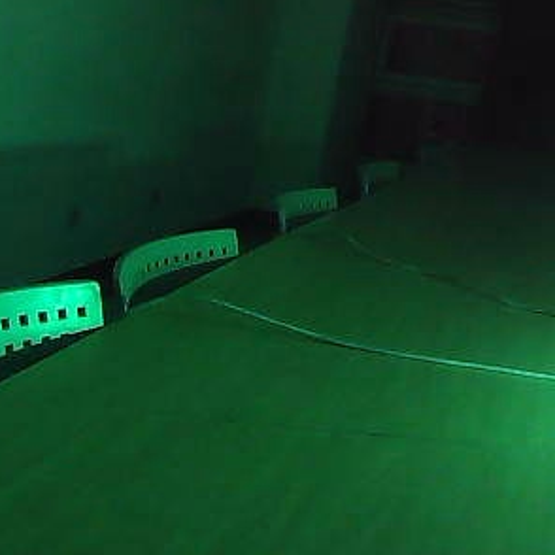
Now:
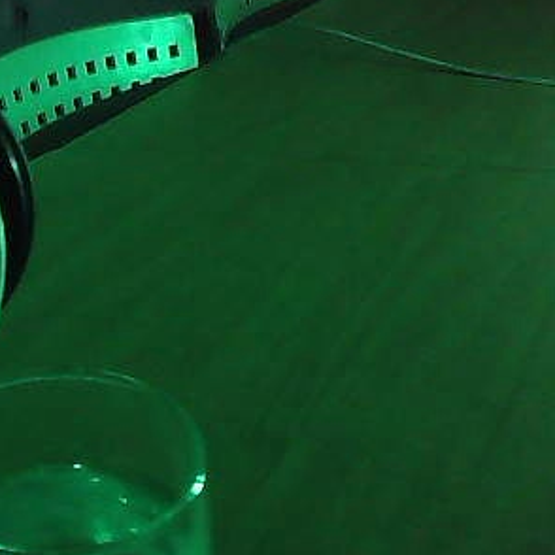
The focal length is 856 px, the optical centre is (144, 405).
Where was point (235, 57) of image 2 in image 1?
[135, 320]
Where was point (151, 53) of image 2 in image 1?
[61, 313]
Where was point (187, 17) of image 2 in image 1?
[94, 285]
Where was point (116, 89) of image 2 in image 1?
[27, 343]
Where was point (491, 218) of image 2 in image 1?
[360, 480]
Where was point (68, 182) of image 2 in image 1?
out of view
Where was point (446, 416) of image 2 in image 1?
out of view
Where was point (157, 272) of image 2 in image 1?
[58, 525]
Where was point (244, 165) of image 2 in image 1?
[141, 421]
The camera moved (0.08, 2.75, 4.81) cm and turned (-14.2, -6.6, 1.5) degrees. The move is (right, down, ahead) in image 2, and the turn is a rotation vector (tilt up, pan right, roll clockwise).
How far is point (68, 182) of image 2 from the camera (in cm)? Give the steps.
In image 1: out of view, so can't triangulate
Estimated depth ~ 84.3 cm
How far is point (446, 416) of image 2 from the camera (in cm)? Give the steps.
In image 1: out of view, so can't triangulate
Estimated depth ~ 55.3 cm
